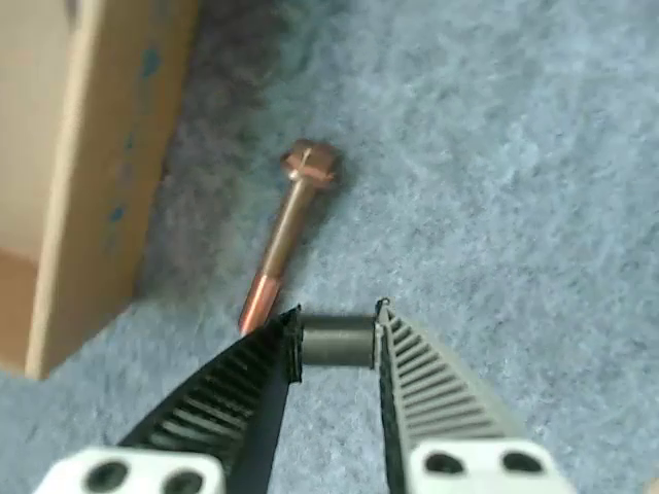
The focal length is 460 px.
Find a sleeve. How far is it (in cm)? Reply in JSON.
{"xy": [337, 345], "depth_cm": 11.5}
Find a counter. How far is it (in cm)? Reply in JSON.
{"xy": [515, 154], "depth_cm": 14.5}
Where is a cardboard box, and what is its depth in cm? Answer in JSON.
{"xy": [94, 154], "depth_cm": 12.0}
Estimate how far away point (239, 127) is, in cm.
15.5
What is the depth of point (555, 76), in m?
0.136
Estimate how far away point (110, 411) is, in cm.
20.2
